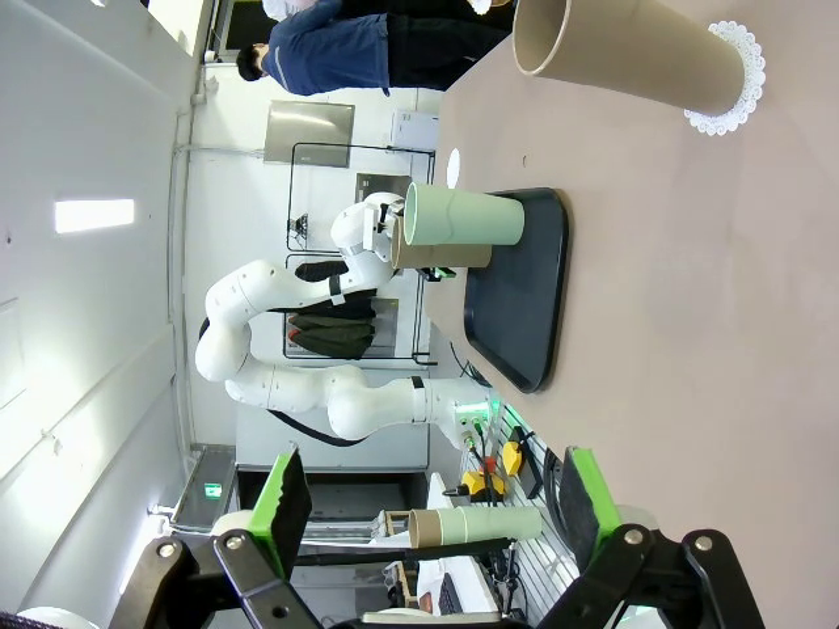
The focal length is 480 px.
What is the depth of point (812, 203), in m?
0.21
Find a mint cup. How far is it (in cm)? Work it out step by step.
Position in the image: (441, 215)
Opposite edges: (460, 243), (467, 191)
Size in the image = √((467 − 460)² + (243 − 191)²) = 52 px
Real size ≈ 7.1 cm
Distance from the camera = focal length × real size / size in the image = 480 × 7.1 / 52 = 65.5 cm
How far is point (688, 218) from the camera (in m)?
0.33
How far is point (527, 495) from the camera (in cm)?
90.6
